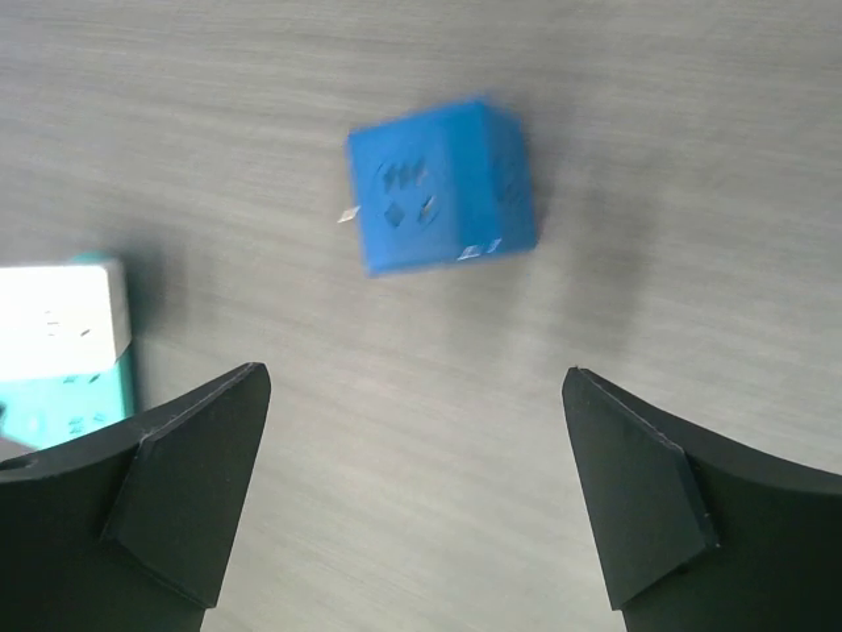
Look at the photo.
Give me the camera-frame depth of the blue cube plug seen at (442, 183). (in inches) 7.5
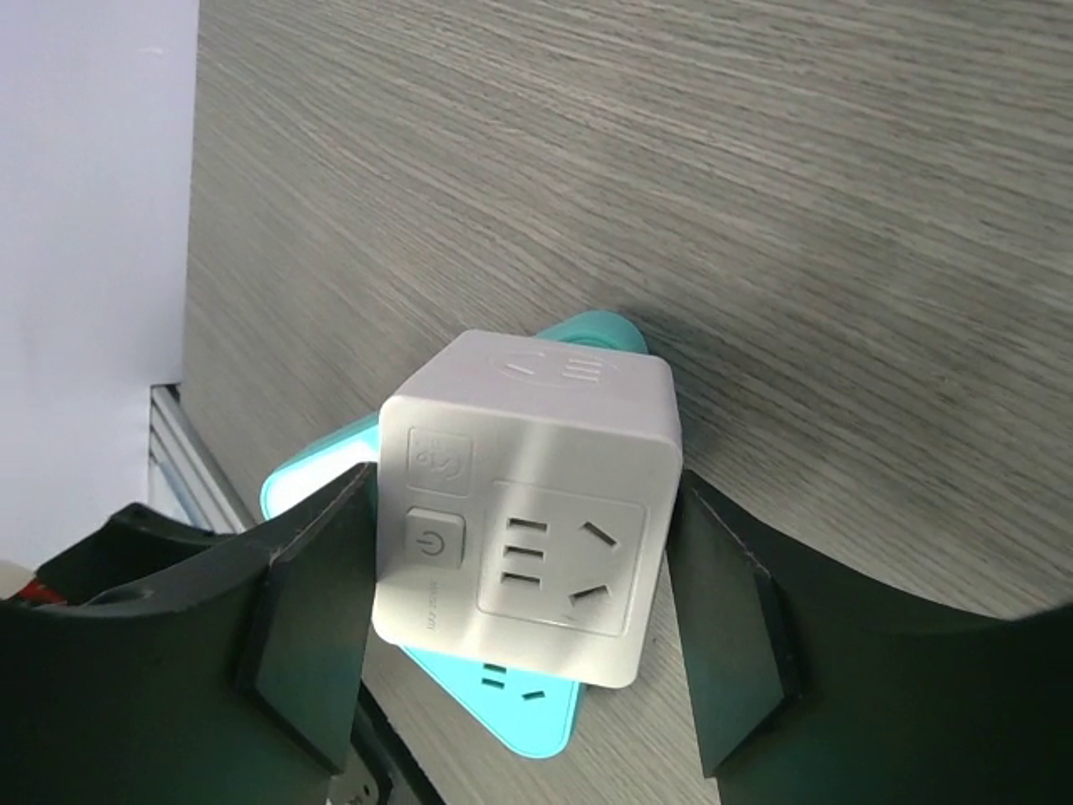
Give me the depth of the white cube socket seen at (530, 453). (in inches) 4.9
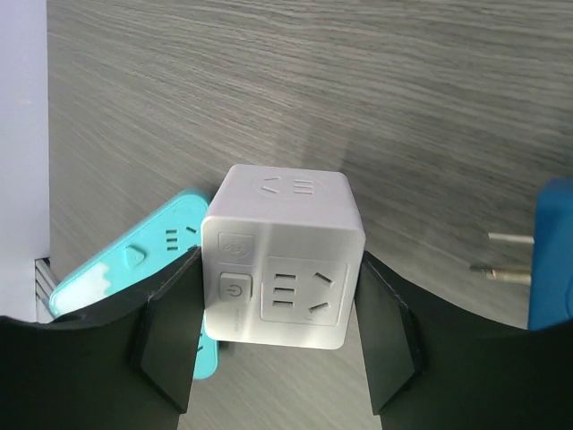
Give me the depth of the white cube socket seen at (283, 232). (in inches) 4.9
